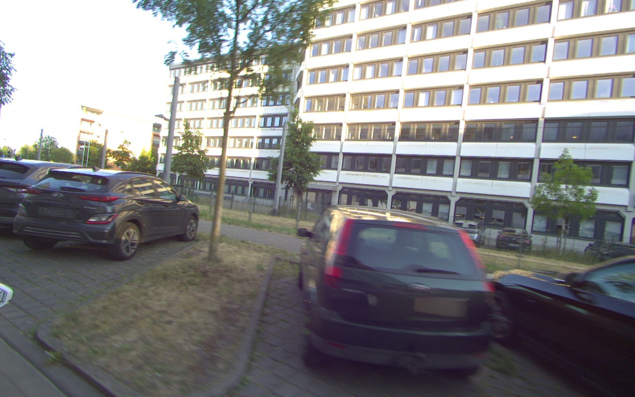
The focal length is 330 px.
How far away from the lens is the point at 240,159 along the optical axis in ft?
171

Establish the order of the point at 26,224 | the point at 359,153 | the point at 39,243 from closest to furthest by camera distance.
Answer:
the point at 26,224, the point at 39,243, the point at 359,153

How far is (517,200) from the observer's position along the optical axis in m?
27.2

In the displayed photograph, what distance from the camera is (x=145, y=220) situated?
6383 millimetres

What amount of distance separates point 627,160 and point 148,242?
102 ft

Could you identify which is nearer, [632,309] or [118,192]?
[632,309]

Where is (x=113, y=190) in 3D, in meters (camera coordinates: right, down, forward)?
(-3.62, -0.30, 5.75)

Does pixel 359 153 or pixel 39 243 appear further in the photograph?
pixel 359 153

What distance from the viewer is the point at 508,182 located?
1086 inches

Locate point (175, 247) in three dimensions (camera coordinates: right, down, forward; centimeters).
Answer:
(-341, 92, 774)

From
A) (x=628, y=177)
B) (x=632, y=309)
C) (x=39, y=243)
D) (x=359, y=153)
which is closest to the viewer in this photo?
(x=632, y=309)

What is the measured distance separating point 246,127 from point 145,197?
48055mm

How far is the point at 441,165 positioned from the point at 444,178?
51.7 inches

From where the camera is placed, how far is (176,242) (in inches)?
333

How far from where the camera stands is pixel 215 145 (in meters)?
55.3

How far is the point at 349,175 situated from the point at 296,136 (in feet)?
32.5

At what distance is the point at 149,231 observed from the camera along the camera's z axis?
6.61m

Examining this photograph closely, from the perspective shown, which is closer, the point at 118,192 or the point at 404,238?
the point at 404,238

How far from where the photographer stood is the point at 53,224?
5.27 meters

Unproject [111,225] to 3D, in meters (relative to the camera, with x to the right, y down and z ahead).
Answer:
(-3.53, 0.29, 5.56)

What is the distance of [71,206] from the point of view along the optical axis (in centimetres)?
528

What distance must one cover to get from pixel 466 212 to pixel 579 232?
26.7 feet

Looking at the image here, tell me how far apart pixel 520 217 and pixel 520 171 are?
5.73 meters
